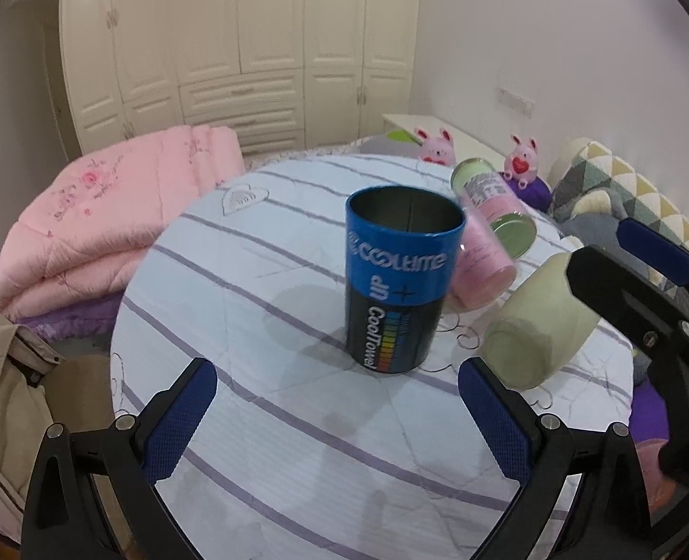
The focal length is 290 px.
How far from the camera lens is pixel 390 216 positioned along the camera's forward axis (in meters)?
0.175

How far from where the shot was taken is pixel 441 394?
0.596 ft

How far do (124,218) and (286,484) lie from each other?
73.6 centimetres

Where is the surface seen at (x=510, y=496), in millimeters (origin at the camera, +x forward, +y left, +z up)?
(125, -107, -138)

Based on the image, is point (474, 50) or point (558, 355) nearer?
point (558, 355)

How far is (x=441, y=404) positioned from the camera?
176 mm

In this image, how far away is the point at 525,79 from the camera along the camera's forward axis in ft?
2.945

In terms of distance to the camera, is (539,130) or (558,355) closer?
(558,355)

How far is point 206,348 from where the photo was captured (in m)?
0.196

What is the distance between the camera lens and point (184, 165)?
0.821m

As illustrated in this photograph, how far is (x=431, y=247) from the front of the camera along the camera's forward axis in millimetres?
129

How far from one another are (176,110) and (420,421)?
1968 mm

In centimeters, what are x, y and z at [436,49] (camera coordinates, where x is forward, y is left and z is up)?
(135.8, -59.6, 145.5)

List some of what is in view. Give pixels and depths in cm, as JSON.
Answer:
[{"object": "round striped table", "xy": [266, 437], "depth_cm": 15.5}, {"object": "pale green cup", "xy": [539, 319], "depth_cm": 15.5}]

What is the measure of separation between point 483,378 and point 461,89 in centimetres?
179.0

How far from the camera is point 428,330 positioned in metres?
0.169

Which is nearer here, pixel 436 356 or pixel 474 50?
pixel 436 356

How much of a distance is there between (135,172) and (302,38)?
132.2 centimetres
